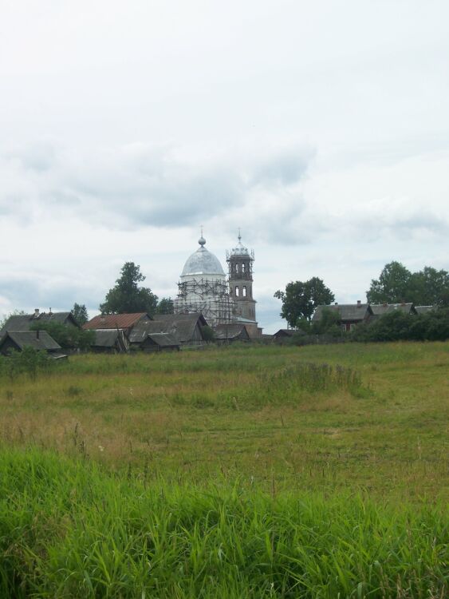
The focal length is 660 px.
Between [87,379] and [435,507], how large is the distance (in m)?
17.9

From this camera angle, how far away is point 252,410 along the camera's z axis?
1473 centimetres

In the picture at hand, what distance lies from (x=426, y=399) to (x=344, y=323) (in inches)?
2161

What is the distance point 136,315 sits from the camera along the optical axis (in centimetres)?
6725

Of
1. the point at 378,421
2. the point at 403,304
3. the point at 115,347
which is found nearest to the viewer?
the point at 378,421

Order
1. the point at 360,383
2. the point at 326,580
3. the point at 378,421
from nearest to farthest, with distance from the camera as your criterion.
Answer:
the point at 326,580 → the point at 378,421 → the point at 360,383

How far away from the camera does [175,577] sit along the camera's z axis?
4.30m

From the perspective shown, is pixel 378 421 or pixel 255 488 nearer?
pixel 255 488

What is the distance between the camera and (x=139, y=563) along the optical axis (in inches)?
173

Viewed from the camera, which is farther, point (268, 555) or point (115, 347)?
point (115, 347)

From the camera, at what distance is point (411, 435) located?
11047mm

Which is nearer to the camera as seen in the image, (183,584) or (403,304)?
(183,584)

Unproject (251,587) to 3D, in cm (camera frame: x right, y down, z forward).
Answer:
(18, 186, 429)

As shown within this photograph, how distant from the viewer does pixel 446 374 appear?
70.7 feet

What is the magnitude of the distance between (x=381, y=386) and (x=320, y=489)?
12.2m

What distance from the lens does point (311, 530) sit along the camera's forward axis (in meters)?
4.62

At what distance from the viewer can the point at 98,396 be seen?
58.6 ft

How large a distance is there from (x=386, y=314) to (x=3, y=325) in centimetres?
3377

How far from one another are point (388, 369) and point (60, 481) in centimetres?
1943

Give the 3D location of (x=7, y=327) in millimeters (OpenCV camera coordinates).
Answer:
(-18221, 2378, 55656)

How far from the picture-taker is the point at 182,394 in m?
17.0

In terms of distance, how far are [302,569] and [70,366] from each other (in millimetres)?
23541

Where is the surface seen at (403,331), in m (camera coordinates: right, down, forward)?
(12.36, 2.17, 45.66)
